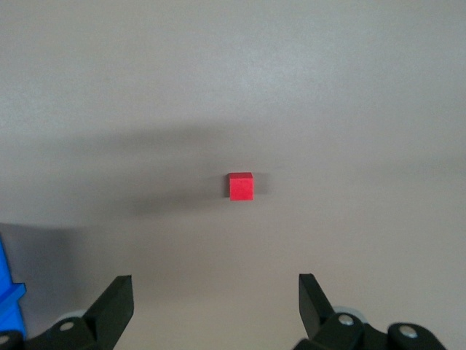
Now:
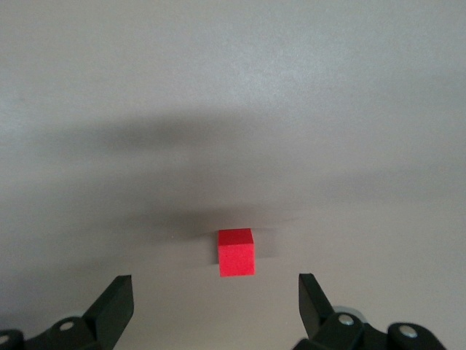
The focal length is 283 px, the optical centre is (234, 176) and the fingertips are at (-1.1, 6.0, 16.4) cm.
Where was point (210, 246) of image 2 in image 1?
[222, 184]
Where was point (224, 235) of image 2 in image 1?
[232, 174]
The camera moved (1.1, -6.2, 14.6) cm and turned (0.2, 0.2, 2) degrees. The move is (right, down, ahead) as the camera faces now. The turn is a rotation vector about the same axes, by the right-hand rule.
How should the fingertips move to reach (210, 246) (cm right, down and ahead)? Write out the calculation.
Match in image 1: (222, 184)
Lens distortion: small
With the camera's turn undone = (222, 184) rotated by (-0.2, -0.2, -2) degrees = (221, 185)
Disparity in y = 185 - 246 = -61 px
Pixels from centre = 185 - 176 = 9 px
Depth = (focal length * move down - pixels from centre * move ahead) / disparity = (283 * (-6.2) - 9 * 14.6) / (-61) = (-1754.6 - 131.4) / (-61) = -1886 / (-61) = 30.9 cm
Right of the camera = (x - centre x) * depth / focal length = (210 - 234) * 30.9 / 283 = -2.6 cm
Down from the camera = (y - centre y) * depth / focal length = (246 - 176) * 30.9 / 283 = 7.6 cm
From the fingertips = (right, down, depth) - fingertips = (-2.6, 7.6, 30.9) - (-1.1, 6.0, 16.4) = (-1.5, 1.6, 14.5) cm
Would the fingertips close on that exact spot? no
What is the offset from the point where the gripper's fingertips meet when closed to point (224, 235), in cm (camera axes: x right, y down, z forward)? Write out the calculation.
Match in image 1: (232, 174)
Lens distortion: small
With the camera's turn undone = (232, 174) rotated by (-0.2, -0.2, -2) degrees = (231, 175)
Disparity in y = 175 - 235 = -60 px
Pixels from centre = 175 - 176 = -1 px
Depth = (focal length * move down - pixels from centre * move ahead) / disparity = (283 * (-6.2) - (-1) * 14.6) / (-60) = (-1754.6 - (-14.6)) / (-60) = -1740 / (-60) = 29.0 cm
Right of the camera = (x - centre x) * depth / focal length = (224 - 234) * 29.0 / 283 = -1.0 cm
Down from the camera = (y - centre y) * depth / focal length = (235 - 176) * 29.0 / 283 = 6.0 cm
From the fingertips = (right, down, depth) - fingertips = (-1.0, 6.0, 29.0) - (-1.1, 6.0, 16.4) = (0.1, 0.0, 12.6) cm
Would the fingertips close on that exact spot? no
